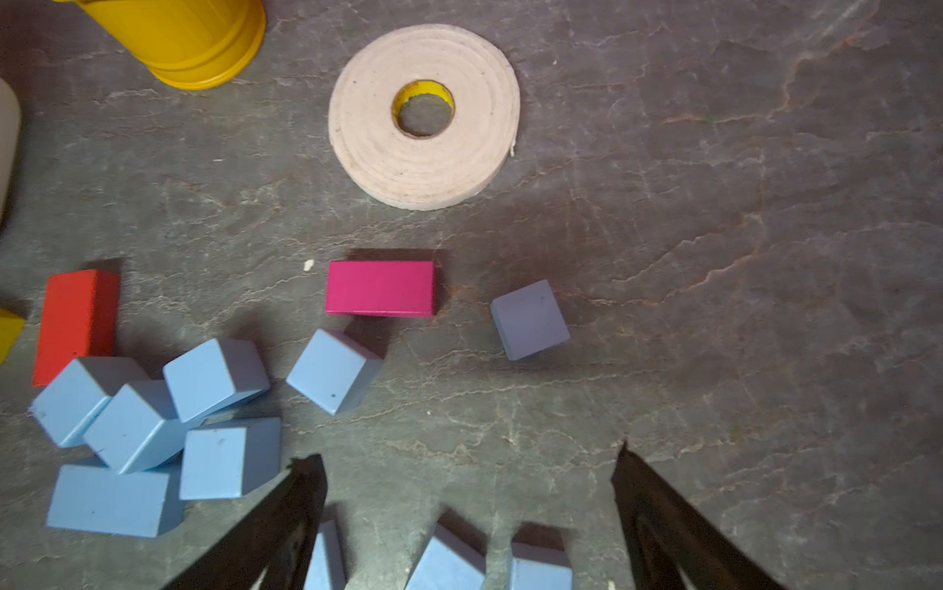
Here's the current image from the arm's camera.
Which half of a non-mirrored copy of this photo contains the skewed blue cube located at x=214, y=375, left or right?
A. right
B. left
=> B
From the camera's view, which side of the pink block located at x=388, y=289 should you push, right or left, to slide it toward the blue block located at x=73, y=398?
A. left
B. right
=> B
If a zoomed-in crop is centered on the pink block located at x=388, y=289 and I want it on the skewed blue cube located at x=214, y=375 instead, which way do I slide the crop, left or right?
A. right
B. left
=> B
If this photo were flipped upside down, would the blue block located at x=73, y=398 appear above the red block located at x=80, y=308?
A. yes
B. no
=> A
